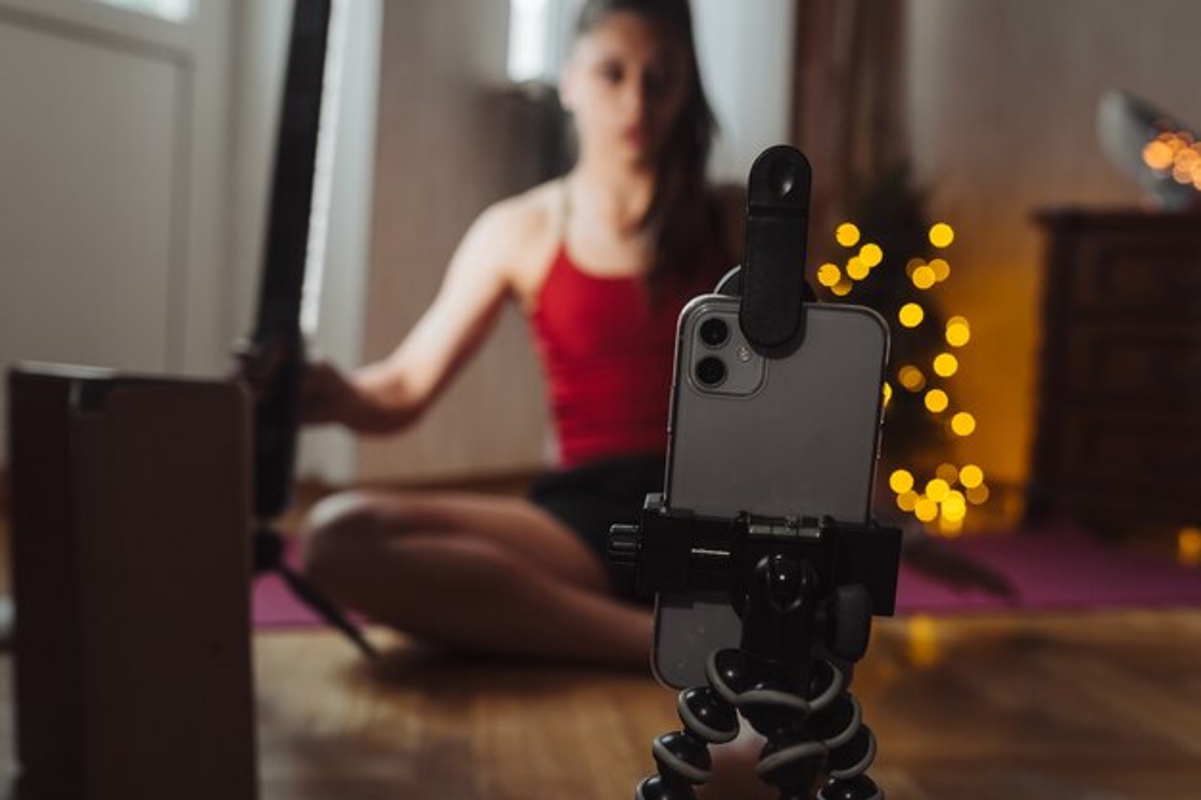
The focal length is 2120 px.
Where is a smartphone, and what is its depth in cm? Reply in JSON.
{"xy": [764, 444], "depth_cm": 82.2}
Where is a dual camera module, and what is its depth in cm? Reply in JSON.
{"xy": [712, 363], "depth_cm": 82.2}
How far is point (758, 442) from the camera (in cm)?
82.2
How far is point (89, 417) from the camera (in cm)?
121.0
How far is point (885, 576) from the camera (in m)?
0.827
